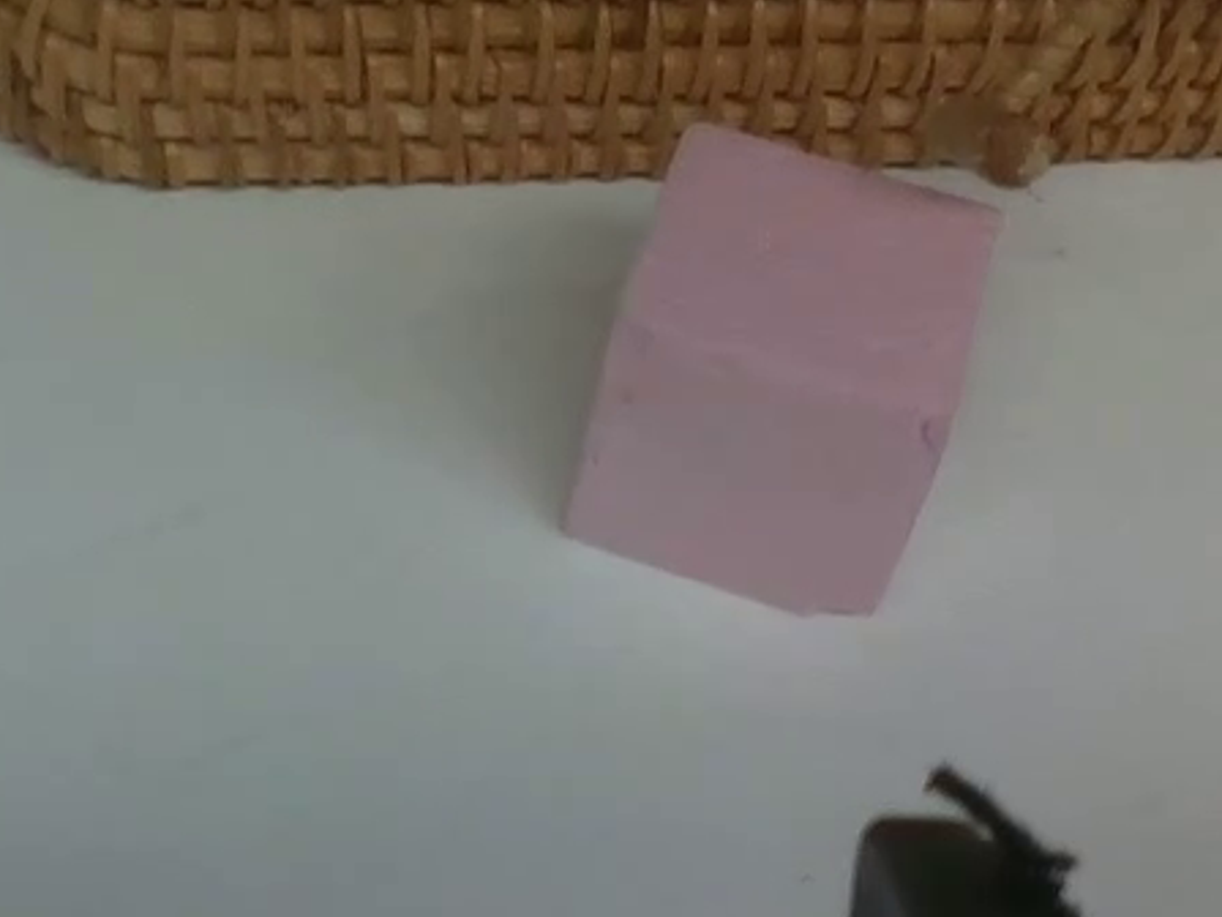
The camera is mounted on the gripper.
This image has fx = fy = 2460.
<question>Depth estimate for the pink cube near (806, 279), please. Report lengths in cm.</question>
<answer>Around 25.1 cm.</answer>
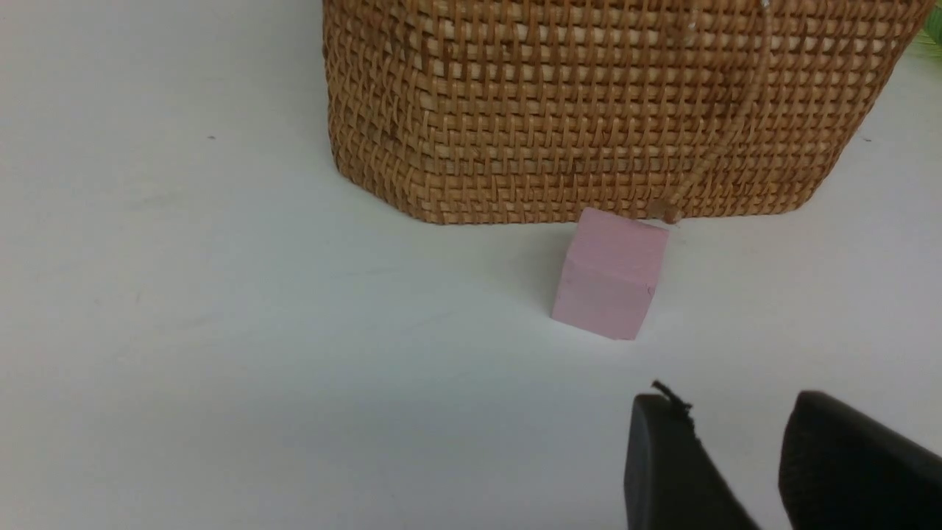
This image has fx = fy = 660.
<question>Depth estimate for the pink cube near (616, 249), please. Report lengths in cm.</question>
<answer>Around 25.1 cm.</answer>
